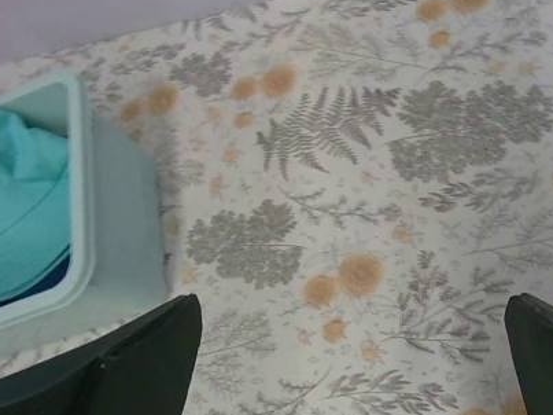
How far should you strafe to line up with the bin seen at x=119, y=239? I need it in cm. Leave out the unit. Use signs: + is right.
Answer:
-20.7
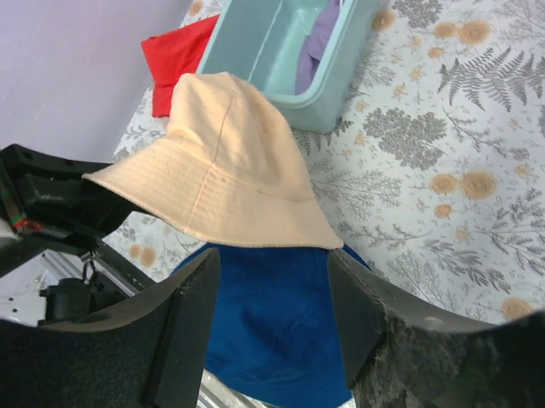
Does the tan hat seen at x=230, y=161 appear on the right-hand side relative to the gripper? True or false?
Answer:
False.
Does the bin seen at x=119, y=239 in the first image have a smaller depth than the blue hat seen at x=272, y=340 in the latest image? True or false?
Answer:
False.
